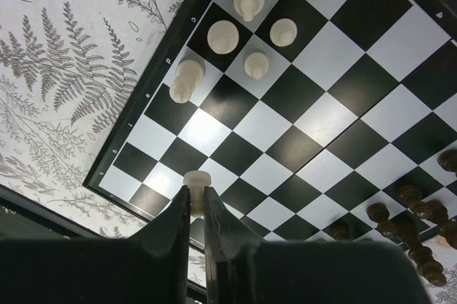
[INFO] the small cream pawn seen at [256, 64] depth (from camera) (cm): 18
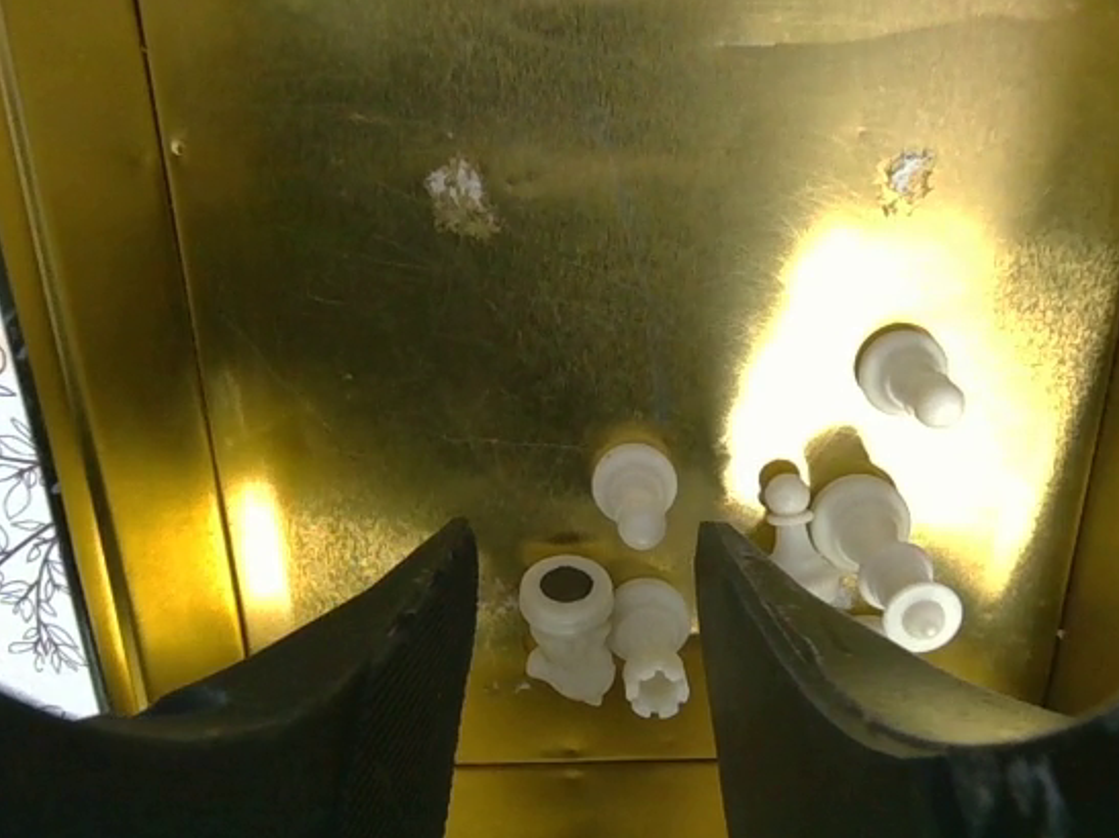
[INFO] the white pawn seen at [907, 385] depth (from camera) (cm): 15
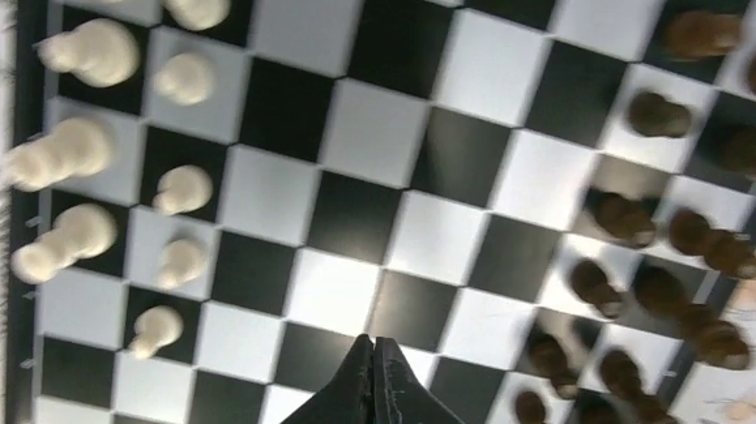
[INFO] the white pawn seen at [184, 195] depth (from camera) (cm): 20
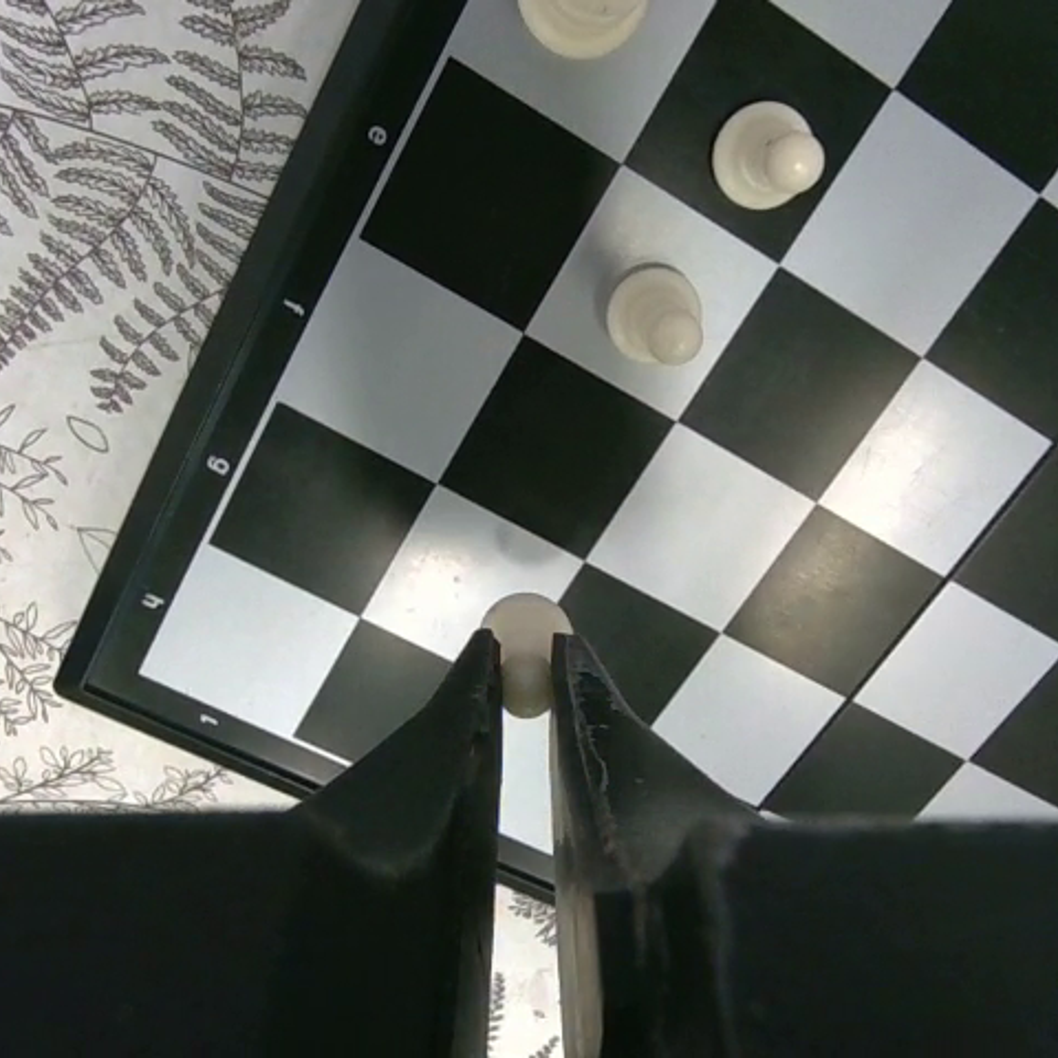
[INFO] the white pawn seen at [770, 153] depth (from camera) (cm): 15
